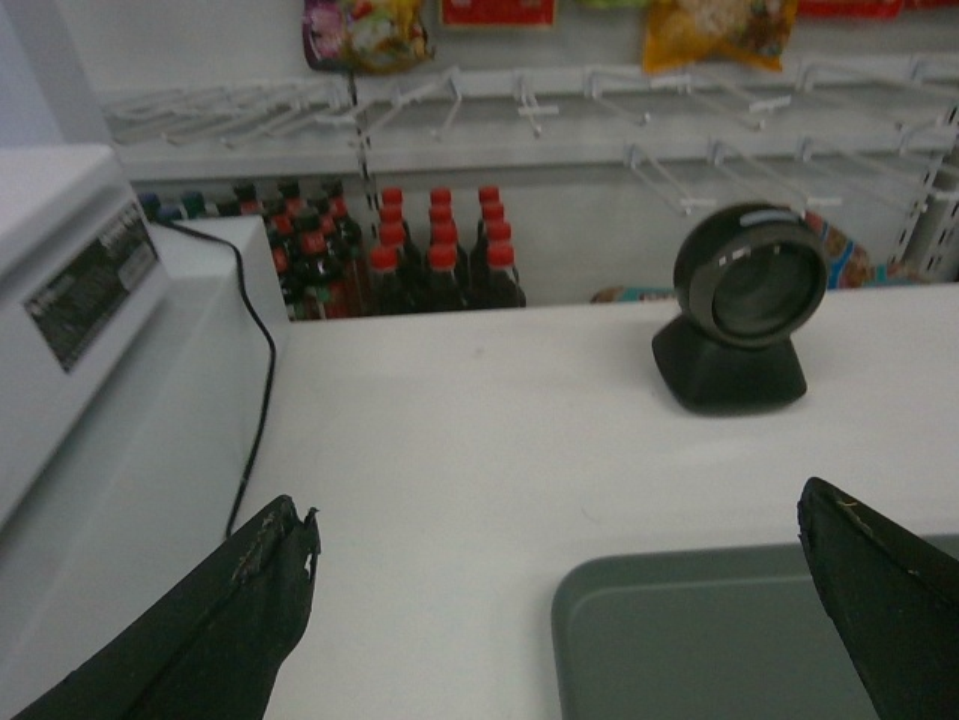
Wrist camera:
Question: how much left or right till im lined up with the tray @ [690, 638]
Answer: 9 cm to the right

Question: How far forward of the tool tip is the tray @ [690, 638], along the tool axis?
Answer: 10 cm

Question: Compute the up-down displacement of the tray @ [690, 638] from the gripper's pointing axis in the gripper's frame.
Answer: 18 cm down

